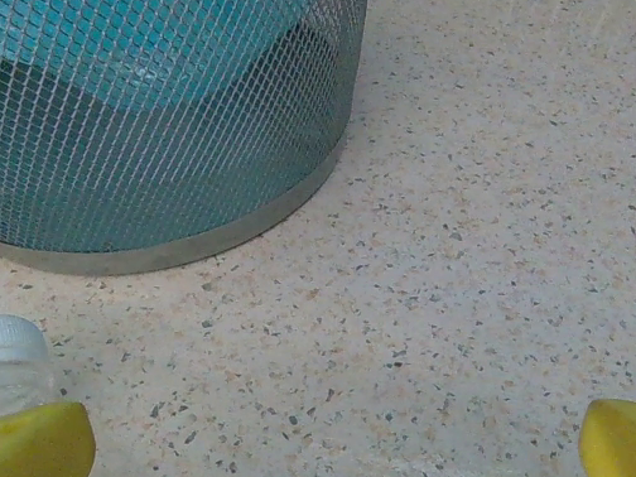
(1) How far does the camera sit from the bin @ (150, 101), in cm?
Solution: 15.2 cm
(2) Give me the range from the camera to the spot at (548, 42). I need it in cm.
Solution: 32.6 cm
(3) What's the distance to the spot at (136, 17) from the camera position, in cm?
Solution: 13.2 cm
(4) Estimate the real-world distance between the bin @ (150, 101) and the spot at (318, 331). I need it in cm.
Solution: 10.1 cm
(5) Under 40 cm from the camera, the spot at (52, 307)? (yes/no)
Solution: yes
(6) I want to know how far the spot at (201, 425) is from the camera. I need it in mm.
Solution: 168 mm
